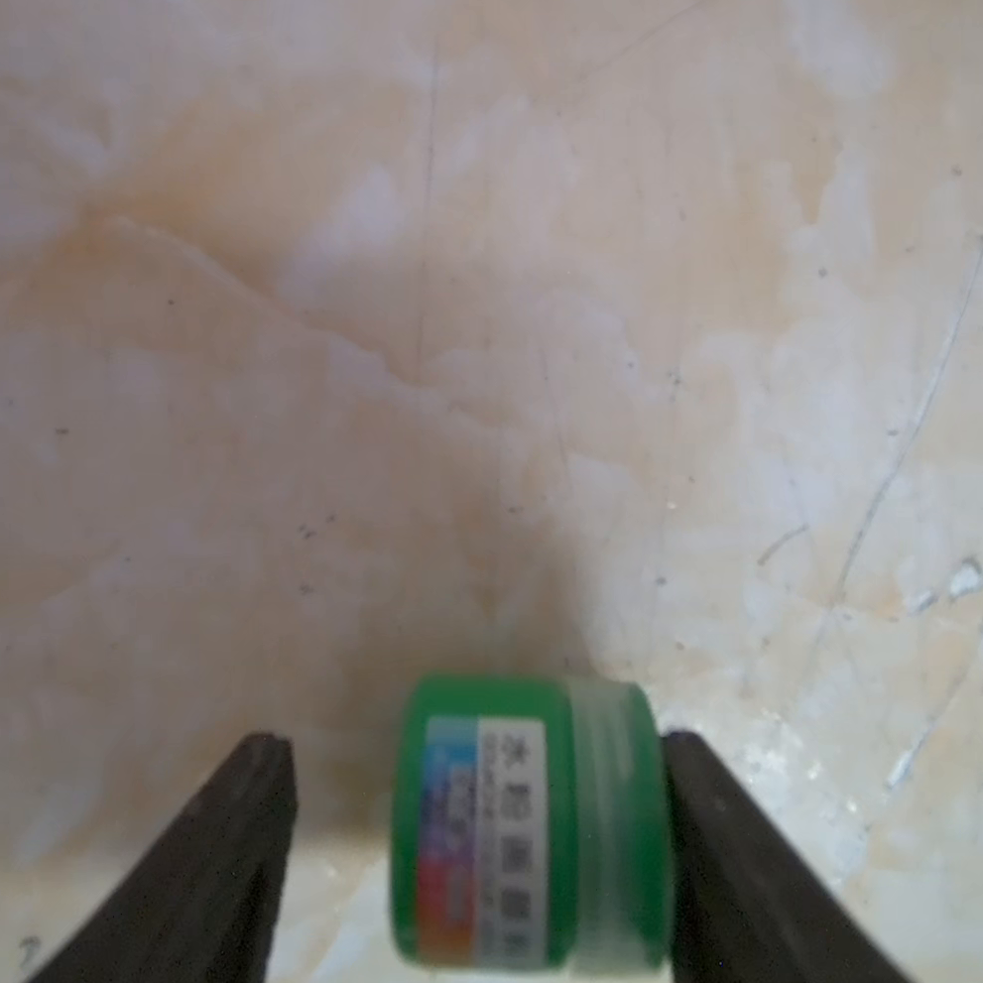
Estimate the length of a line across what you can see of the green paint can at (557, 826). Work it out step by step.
Real span ≈ 3.2 cm
Edge pixels: (393, 821), (668, 830)
Apparent span = √((668 - 393)² + (830 - 821)²) = 275 px
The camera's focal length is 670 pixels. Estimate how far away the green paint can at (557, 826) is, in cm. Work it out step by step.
Distance = focal length · real span / apparent span = 670 · 3.2 / 275 = 7.8 cm
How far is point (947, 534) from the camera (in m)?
0.120
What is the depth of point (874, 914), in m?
0.121
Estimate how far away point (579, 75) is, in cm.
11.1
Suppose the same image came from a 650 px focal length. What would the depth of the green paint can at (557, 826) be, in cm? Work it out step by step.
Distance = focal length · real span / apparent span = 650 · 3.2 / 275 = 7.6 cm
